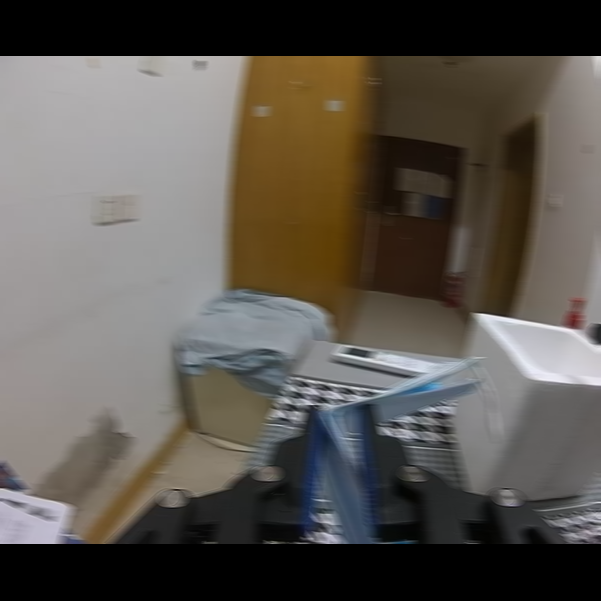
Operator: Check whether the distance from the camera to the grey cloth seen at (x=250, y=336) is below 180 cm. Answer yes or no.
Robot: Yes
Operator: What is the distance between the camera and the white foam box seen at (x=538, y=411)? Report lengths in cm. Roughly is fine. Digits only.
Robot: 19
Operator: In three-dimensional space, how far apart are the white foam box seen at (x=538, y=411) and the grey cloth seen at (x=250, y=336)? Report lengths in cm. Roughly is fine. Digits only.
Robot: 109
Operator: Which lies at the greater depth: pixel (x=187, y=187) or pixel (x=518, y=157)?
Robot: pixel (x=518, y=157)
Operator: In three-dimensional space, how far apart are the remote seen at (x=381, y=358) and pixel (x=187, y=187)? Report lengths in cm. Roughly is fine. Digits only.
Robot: 104
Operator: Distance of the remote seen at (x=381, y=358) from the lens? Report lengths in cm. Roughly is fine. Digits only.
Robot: 53
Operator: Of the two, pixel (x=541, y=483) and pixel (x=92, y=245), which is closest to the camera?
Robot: pixel (x=541, y=483)
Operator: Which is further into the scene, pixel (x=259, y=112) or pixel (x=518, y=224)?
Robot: pixel (x=518, y=224)
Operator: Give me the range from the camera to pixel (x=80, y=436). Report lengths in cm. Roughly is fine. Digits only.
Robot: 71
